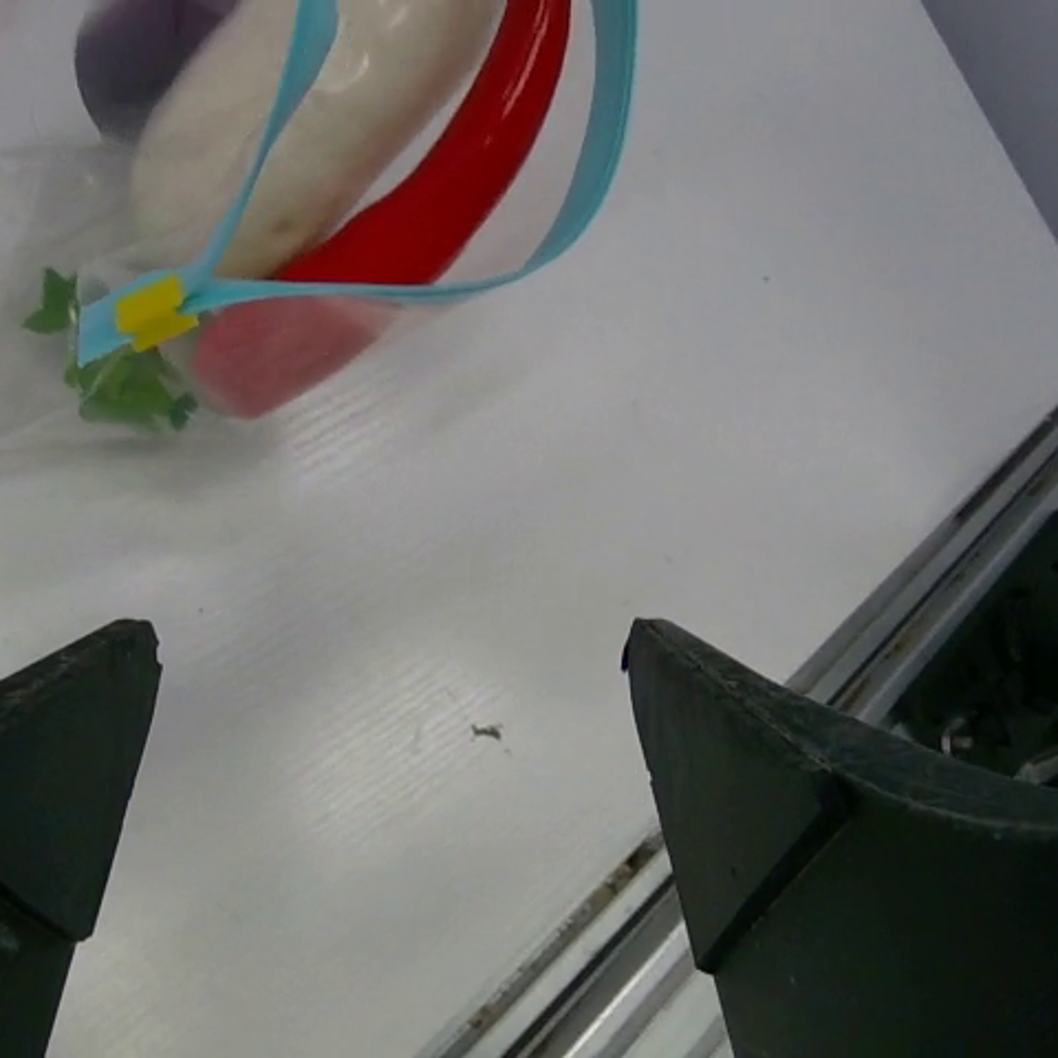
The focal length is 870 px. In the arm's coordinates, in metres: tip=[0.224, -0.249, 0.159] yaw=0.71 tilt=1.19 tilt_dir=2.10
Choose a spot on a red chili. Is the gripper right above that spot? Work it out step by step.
Red chili: at (265, 351)
Spot straight below the gripper: (221, 702)
Gap right in the image ≈ -0.011 m, ignoring height (the point only appears right of the landing spot because of the viewpoint)
Gap up in the image ≈ 0.079 m
Image right, in the arm's axes = (cos(yaw), sin(yaw)) = (cos(0.71), sin(0.71)) = (0.758, 0.652)
Image up, in the arm's axes = (-sin(yaw), cos(yaw)) = (-0.652, 0.758)
Move = gap right * image right + gap up * image up = -0.011 * (0.758, 0.652) + 0.079 * (-0.652, 0.758) = (-0.060, 0.053) m
Goal = tip + move = (0.224, -0.249) + (-0.060, 0.053) = (0.164, -0.196) m
Length of the move = sqrt((-0.060)^2 + 0.053^2) = 0.080 m
Lined up (within 0.02 m)? 0.080 >= 0.02, so no
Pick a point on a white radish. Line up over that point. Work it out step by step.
White radish: at (402, 56)
Spot straight below the gripper: (221, 702)
Gap right in the image ≈ 0.004 m
Gap up in the image ≈ 0.131 m
Image right, in the arm's axes = (cos(yaw), sin(yaw)) = (cos(0.71), sin(0.71)) = (0.758, 0.652)
Image up, in the arm's axes = (-sin(yaw), cos(yaw)) = (-0.652, 0.758)
Move = gap right * image right + gap up * image up = 0.004 * (0.758, 0.652) + 0.131 * (-0.652, 0.758) = (-0.082, 0.102) m
Goal = tip + move = (0.224, -0.249) + (-0.082, 0.102) = (0.142, -0.147) m
Length of the move = sqrt((-0.082)^2 + 0.102^2) = 0.131 m
Lined up already (within 0.02 m)? 0.131 >= 0.02, so no
